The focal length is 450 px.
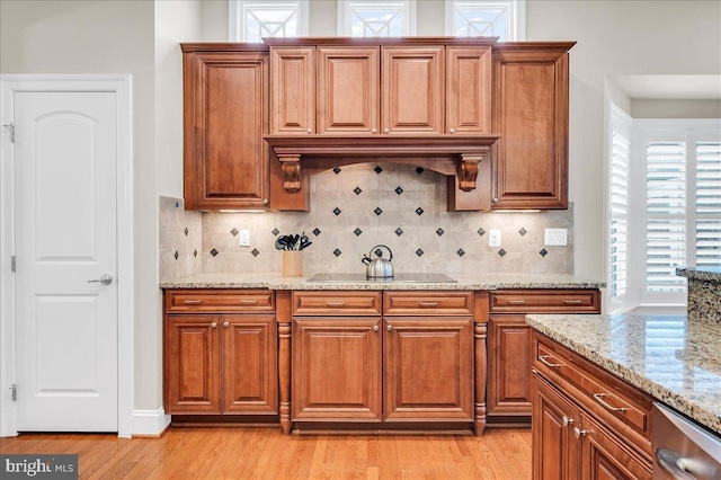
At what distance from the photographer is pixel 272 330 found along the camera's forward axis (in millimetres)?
2809

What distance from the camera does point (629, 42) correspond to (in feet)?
10.9

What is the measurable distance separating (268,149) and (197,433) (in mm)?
1885

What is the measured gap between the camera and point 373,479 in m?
2.29

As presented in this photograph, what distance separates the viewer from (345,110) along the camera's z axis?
300cm

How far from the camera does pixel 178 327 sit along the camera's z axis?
282cm

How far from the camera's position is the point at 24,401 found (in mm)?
2764

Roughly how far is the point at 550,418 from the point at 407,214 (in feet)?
6.72

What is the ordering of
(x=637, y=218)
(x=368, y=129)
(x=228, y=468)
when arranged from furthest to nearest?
(x=637, y=218), (x=368, y=129), (x=228, y=468)

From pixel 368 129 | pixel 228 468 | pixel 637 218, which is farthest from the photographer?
pixel 637 218

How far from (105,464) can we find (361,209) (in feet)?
7.29

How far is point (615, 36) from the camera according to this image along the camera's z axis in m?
3.31

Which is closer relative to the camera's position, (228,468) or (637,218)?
(228,468)

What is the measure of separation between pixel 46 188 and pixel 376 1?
103 inches

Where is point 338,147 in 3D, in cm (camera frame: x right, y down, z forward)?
(-15, -61, 298)

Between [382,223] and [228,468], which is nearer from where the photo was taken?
[228,468]

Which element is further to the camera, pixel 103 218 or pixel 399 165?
pixel 399 165

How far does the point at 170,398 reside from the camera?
9.21ft

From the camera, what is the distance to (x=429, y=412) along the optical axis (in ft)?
8.97

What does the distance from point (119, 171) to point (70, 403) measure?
145 cm

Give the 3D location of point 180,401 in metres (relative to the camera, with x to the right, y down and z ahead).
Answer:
(-1.12, 1.01, 2.82)

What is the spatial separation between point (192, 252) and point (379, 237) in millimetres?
1374

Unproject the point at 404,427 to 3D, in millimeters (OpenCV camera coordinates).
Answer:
(282, 1188, 2857)
